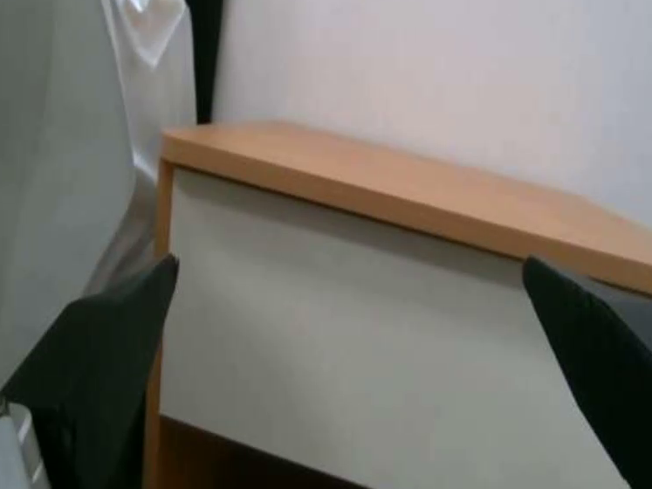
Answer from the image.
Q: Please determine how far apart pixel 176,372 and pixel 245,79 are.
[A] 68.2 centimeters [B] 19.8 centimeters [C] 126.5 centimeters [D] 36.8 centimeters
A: D
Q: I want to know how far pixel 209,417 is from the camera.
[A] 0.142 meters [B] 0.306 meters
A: B
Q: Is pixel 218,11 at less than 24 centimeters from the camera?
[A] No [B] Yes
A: A
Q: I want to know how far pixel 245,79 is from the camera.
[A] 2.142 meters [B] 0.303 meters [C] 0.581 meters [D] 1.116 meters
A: C
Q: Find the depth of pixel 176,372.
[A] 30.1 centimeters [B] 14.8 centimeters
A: A
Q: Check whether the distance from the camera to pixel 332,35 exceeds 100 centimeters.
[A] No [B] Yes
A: A
